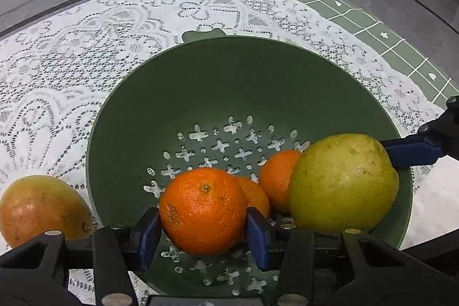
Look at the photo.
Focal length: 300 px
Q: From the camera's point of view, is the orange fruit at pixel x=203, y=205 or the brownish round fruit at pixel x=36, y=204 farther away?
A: the brownish round fruit
